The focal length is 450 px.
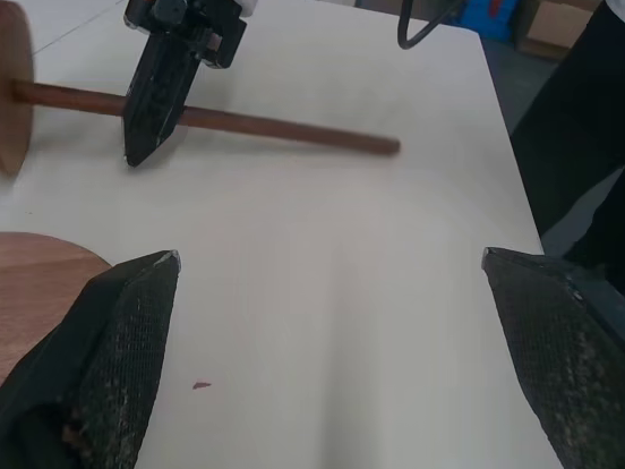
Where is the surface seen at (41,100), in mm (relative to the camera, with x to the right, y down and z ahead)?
(-154, -76, 244)

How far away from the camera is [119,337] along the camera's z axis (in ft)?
0.225

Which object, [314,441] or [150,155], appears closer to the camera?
[314,441]

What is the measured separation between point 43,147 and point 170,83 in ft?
0.311

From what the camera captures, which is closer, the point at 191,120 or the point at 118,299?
the point at 118,299

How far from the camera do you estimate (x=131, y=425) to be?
7.2cm

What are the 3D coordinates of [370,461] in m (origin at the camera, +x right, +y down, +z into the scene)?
(0.022, 0.086, 0.170)

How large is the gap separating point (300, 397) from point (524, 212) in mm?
201

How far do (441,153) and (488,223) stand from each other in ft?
0.247

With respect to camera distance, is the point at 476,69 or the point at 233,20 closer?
the point at 233,20

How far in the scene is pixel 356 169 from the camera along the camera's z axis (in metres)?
0.299

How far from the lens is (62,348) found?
6.1cm

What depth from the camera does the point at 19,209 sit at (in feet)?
0.759

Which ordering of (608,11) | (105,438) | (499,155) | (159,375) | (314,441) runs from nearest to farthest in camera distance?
(105,438) → (159,375) → (314,441) → (499,155) → (608,11)

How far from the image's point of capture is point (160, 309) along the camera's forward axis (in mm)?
88

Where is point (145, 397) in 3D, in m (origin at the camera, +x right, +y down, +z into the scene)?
(-0.030, 0.029, 0.078)

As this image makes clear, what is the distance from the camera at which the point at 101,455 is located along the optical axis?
0.204 feet

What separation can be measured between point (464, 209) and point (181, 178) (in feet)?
0.583

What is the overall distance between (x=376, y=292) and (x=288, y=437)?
3.36 inches

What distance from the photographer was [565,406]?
74mm

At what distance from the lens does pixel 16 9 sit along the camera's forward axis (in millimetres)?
228

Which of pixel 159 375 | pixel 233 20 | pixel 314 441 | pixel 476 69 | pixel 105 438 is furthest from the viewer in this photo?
pixel 476 69

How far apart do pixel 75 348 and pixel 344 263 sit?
18.5cm
